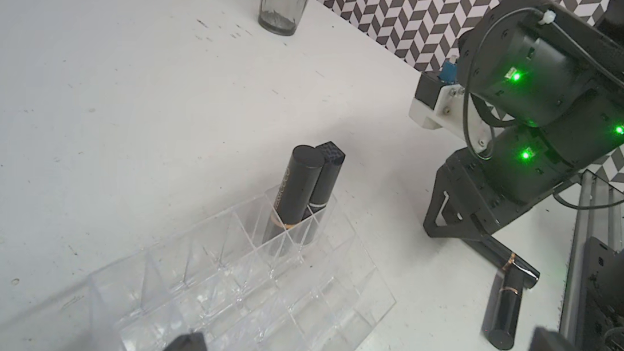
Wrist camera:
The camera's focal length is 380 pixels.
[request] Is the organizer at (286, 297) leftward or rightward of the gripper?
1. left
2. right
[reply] 1
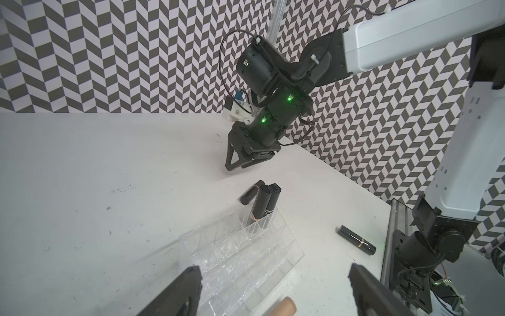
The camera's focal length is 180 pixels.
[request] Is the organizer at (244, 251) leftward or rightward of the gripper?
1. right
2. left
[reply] 2
